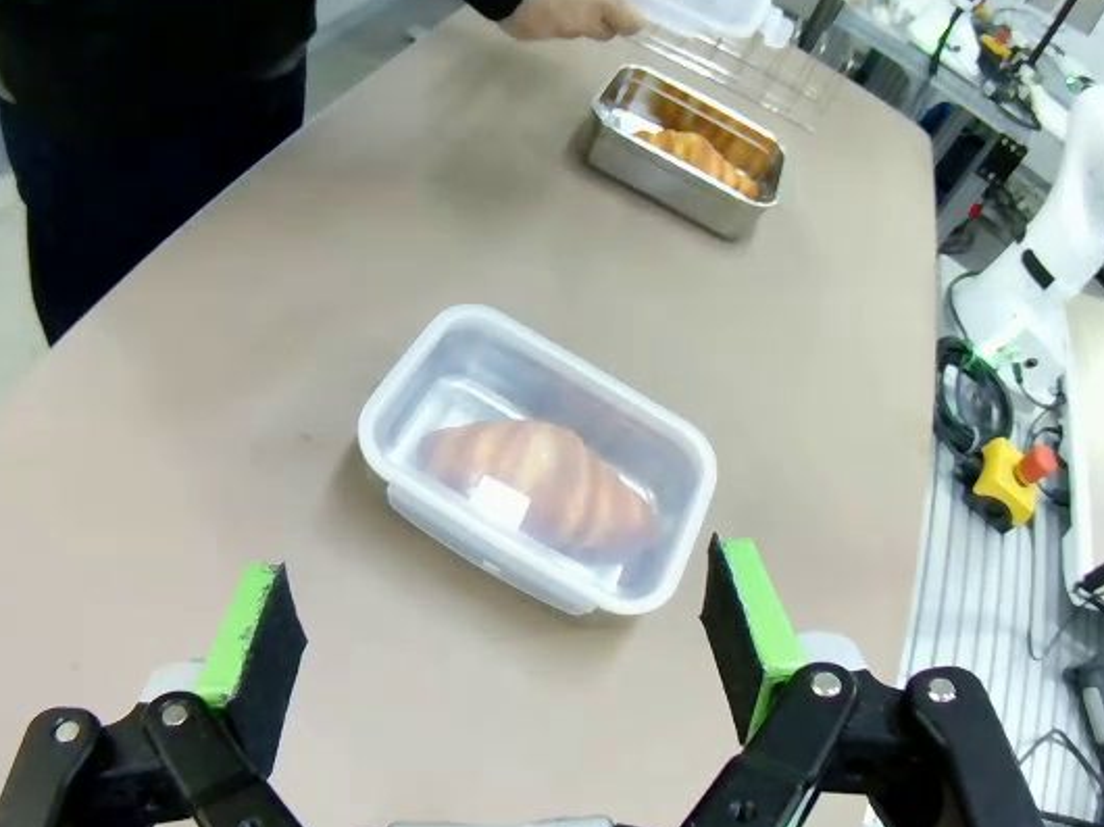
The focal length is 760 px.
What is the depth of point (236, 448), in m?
0.432
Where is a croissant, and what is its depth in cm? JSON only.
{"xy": [588, 513], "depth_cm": 42.4}
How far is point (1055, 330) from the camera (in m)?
0.819
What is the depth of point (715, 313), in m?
0.602
